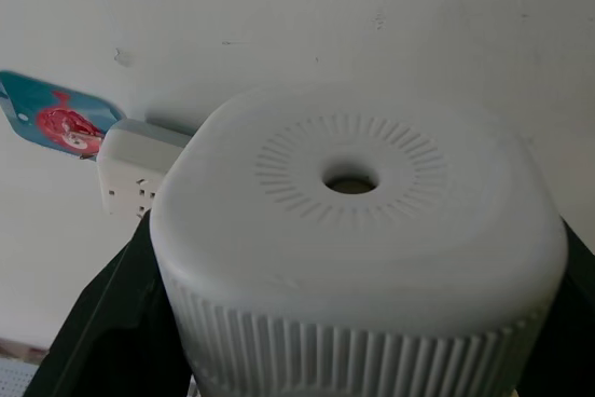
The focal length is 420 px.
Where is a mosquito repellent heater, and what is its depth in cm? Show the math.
Position in the image: (360, 247)
Endpoints: (154, 247), (566, 247)
Apparent size = 566 - 154 = 412 px
Actual size ≈ 5.9 cm
Depth = focal length × actual size / apparent size = 420 × 5.9 / 412 = 6.0 cm
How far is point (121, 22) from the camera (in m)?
0.19
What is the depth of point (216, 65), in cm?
20.1
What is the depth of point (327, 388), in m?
0.06
